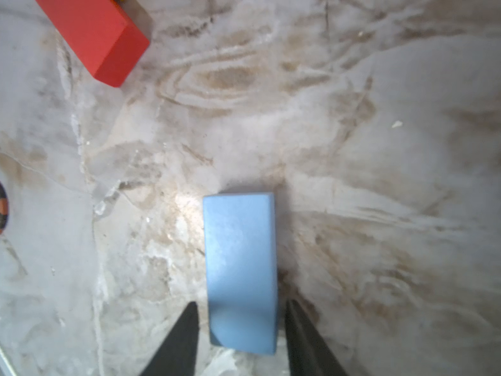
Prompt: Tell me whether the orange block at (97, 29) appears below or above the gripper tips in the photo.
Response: Above.

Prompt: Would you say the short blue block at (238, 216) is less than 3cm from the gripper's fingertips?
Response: No.

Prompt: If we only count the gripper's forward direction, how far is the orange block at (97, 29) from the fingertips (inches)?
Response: 2.2in.

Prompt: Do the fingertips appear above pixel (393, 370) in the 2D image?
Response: Yes.

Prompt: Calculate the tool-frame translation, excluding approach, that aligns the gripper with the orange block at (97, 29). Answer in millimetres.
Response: 69mm left; 105mm up.

